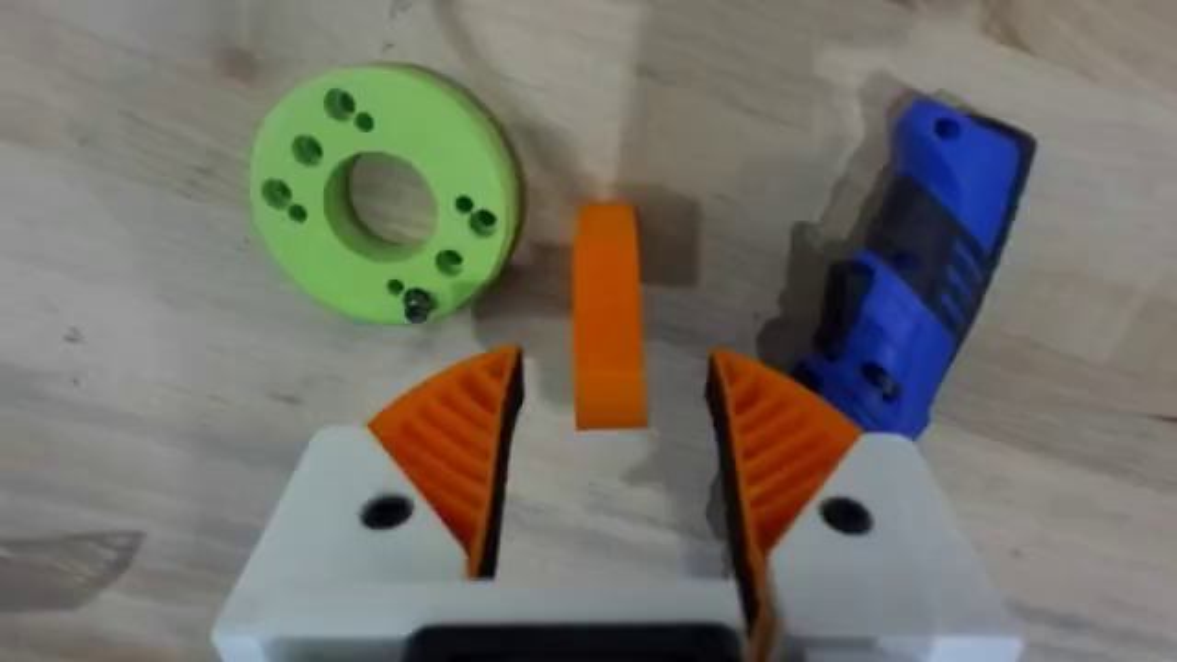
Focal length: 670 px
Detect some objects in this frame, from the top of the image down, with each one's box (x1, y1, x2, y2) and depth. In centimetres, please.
- green plastic ring: [250, 64, 519, 324]; 22.3 cm
- orange plastic block: [572, 202, 647, 430]; 18.1 cm

